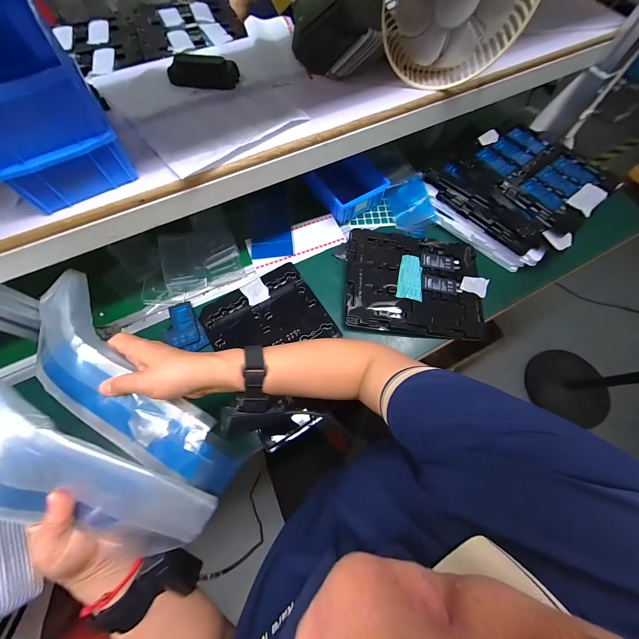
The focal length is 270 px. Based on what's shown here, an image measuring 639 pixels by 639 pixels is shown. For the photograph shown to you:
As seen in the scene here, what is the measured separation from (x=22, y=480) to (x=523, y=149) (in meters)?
0.942

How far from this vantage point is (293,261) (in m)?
0.583

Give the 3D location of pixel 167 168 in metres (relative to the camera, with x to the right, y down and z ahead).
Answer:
(-0.207, -0.206, 0.369)

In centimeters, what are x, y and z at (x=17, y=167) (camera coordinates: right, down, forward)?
(-31.4, -15.8, 28.3)

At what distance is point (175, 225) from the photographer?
21.72 inches

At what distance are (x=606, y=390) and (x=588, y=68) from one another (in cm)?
111.9

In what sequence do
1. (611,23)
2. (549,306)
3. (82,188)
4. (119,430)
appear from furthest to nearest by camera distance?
(549,306)
(611,23)
(82,188)
(119,430)

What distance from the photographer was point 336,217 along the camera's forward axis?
619 mm

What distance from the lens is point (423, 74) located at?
45.0 centimetres

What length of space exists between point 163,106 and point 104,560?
59.8 cm

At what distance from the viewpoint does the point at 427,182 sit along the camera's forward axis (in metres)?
0.614

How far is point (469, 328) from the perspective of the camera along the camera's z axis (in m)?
0.521

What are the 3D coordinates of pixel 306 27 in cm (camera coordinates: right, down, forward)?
(-2.0, -47.4, 44.0)

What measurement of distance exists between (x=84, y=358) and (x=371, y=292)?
44.4 centimetres

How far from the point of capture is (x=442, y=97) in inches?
17.79

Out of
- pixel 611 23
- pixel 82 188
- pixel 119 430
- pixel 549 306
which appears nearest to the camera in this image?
pixel 119 430

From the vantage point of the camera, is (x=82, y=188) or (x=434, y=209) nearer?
(x=82, y=188)

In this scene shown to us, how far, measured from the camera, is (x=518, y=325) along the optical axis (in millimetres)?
1130

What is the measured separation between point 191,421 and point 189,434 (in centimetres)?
1.3

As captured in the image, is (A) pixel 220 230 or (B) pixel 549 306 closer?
(A) pixel 220 230

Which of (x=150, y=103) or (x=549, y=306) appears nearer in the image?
(x=150, y=103)

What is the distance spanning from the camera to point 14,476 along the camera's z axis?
234mm

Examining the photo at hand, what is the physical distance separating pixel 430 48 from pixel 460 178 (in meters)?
0.246
